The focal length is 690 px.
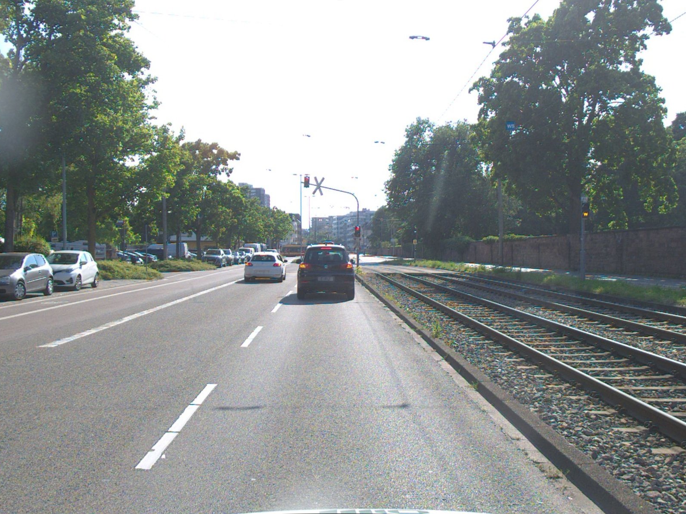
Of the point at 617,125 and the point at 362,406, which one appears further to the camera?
the point at 617,125

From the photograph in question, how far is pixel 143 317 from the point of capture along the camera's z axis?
1509 centimetres

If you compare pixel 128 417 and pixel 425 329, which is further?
pixel 425 329

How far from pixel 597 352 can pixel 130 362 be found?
22.5 ft

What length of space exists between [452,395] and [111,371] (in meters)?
4.16

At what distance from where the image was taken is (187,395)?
23.0 feet

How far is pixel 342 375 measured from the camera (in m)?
8.24

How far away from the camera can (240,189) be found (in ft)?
241

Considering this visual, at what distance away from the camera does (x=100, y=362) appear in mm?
9046

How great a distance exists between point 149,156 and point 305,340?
106 ft

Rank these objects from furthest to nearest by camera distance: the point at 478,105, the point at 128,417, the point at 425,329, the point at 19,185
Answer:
the point at 478,105 > the point at 19,185 > the point at 425,329 > the point at 128,417

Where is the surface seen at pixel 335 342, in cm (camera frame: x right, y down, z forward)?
(-11, 131, 1104)

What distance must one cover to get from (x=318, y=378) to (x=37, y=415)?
312 cm

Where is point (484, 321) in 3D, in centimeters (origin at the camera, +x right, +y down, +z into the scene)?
(314, 135, 1537)

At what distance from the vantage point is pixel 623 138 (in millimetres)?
36815

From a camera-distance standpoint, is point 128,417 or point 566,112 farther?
point 566,112

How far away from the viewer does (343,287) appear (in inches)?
831

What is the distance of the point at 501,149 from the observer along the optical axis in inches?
1616

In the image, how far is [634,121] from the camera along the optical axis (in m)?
36.2

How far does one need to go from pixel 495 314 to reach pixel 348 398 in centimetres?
1040

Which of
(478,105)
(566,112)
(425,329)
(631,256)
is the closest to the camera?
(425,329)

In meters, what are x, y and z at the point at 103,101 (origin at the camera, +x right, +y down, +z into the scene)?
(-10.20, -6.31, 29.40)

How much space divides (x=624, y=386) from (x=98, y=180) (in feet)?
110
